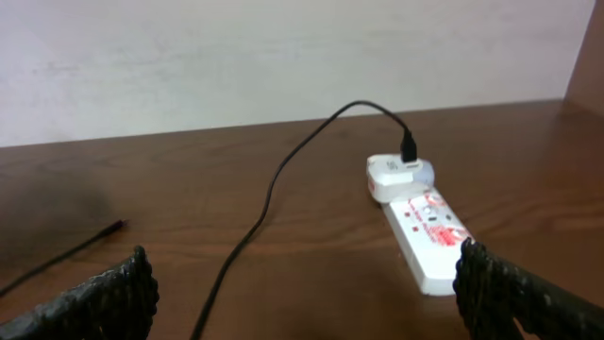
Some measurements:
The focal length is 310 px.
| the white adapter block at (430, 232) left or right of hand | Right. |
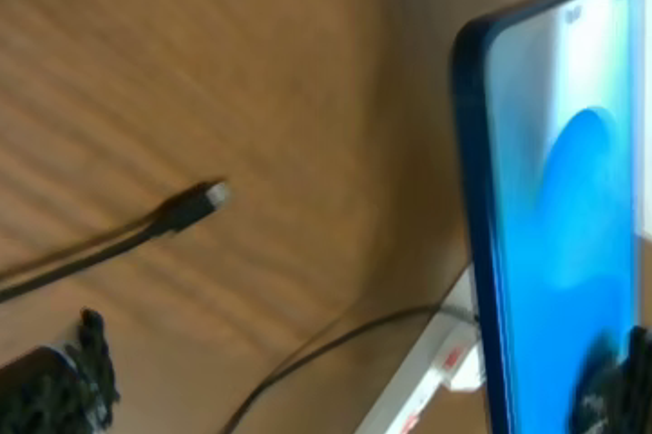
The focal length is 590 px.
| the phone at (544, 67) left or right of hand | Right. |
